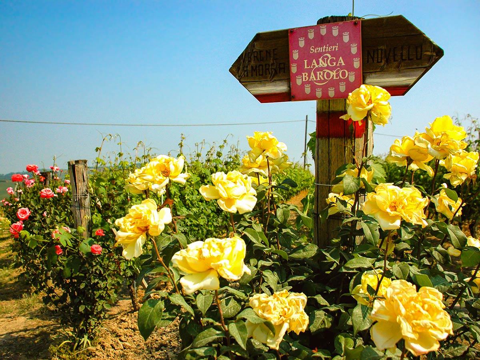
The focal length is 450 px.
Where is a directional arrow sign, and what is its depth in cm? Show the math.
Position in the image: (378, 57)
Endpoints: (230, 70), (441, 50)
Size in pixels = √((441 − 230)² + (70 − 50)²) = 212 px
Actual size ≈ 46.7 cm
Depth = focal length × actual size ÷ size in pixels = 450 × 46.7 ÷ 212 = 99.1 cm
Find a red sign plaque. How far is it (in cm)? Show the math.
Position in the image: (325, 61)
Endpoints: (297, 100), (353, 21)
Size in pixels = √((353 − 297)² + (100 − 21)²) = 97 px
Actual size ≈ 22.0 cm
Depth = focal length × actual size ÷ size in pixels = 450 × 22.0 ÷ 97 = 102.1 cm
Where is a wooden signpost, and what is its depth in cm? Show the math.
Position in the image: (333, 81)
Endpoints: (314, 234), (399, 15)
Size in pixels = √((399 − 314)² + (234 − 15)²) = 235 px
Actual size ≈ 53.6 cm
Depth = focal length × actual size ÷ size in pixels = 450 × 53.6 ÷ 235 = 102.6 cm
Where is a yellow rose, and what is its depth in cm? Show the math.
Position in the image: (410, 318)
Endpoints: (372, 312), (451, 325)
Size in pixels = √((451 − 372)² + (325 − 312)²) = 80 px
Actual size ≈ 10.5 cm
Depth = focal length × actual size ÷ size in pixels = 450 × 10.5 ÷ 80 = 59.1 cm
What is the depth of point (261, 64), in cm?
109.8
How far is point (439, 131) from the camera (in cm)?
85.4
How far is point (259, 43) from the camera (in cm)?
108.7
